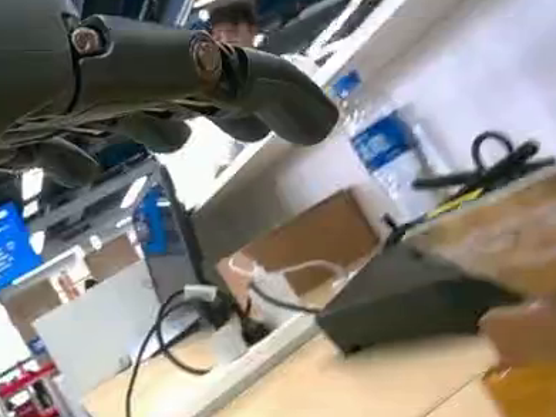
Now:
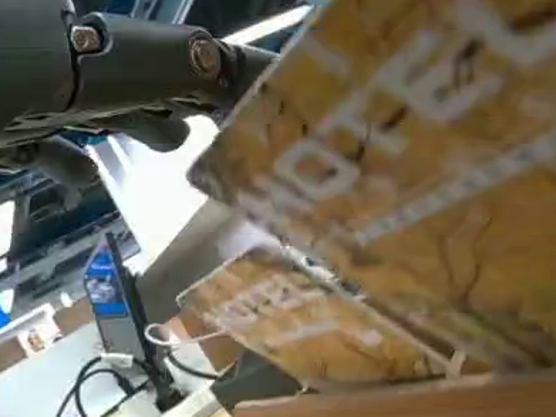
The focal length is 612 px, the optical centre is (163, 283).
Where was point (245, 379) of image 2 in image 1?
[359, 307]
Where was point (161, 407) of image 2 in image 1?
[248, 339]
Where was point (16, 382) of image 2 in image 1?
[65, 320]
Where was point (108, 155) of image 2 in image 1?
hidden
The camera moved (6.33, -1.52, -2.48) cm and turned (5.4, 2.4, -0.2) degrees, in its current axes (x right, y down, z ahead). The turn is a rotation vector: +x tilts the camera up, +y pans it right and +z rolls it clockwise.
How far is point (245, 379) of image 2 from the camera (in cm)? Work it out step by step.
In image 1: (359, 307)
Lens distortion: small
With the camera's turn undone = (359, 307) rotated by (-5.4, -2.4, 0.2) degrees = (332, 365)
Shift in x = 332 − 245 = 87 px
Pixels from centre = 332 − 163 = 169 px
Depth = (focal length × move right − pixels from centre × move ahead) / shift = (612 × 6.33 − 169 × (-2.48)) / 87 = (3873.96 − (-419.12)) / 87 = 4293.08 / 87 = 49.3 cm
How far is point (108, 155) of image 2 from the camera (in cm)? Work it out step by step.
In image 1: hidden, so can't triangulate
Depth ≈ 495.9 cm
